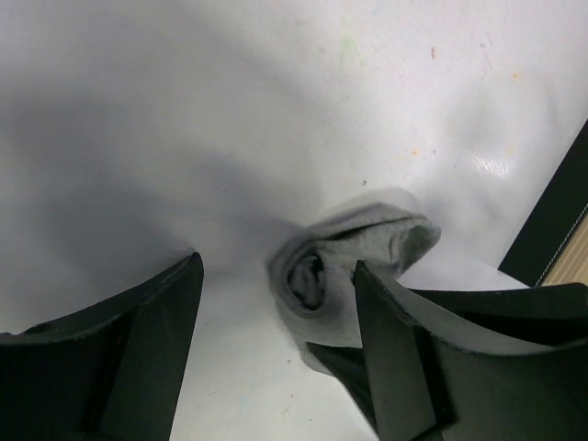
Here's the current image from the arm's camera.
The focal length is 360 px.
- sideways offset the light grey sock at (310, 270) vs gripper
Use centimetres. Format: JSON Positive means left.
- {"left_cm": -1.5}
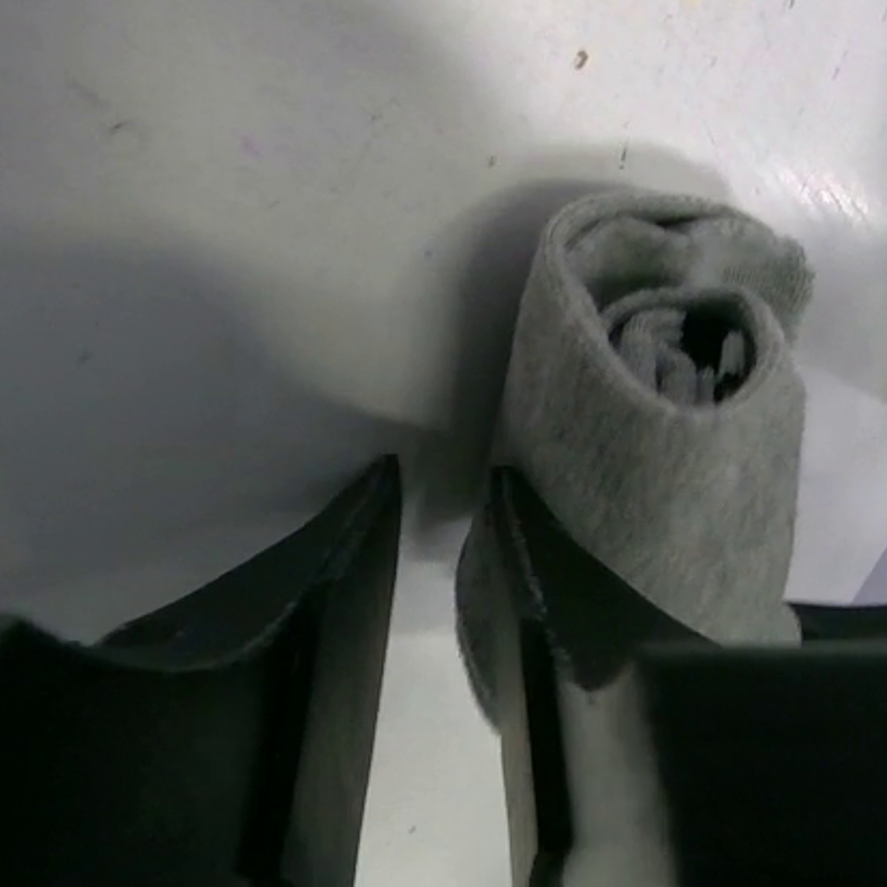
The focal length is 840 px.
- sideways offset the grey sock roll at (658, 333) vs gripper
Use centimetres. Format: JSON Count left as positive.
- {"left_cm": -3.7}
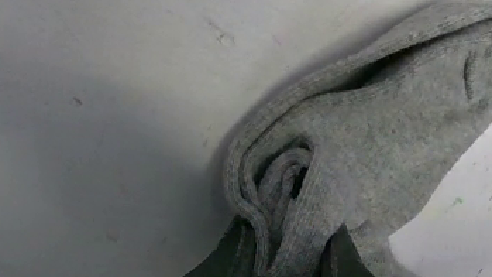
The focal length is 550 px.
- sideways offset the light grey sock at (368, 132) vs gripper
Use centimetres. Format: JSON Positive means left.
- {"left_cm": -2.0}
